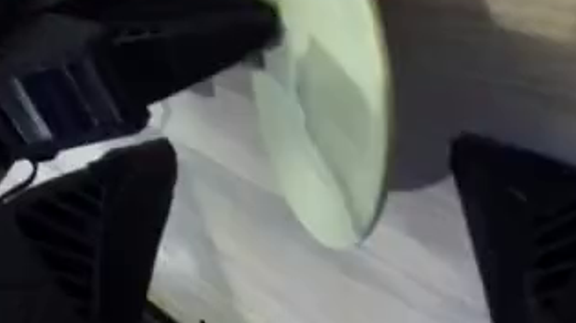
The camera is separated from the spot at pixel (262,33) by 24.1 cm.
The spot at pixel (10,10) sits 25.8 cm from the camera.
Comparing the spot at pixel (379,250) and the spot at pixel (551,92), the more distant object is the spot at pixel (379,250).
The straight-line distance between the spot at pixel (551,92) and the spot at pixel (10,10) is 20.0 cm.
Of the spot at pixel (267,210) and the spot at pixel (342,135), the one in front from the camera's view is the spot at pixel (342,135).
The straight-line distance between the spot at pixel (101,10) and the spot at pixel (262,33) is 6.7 cm.
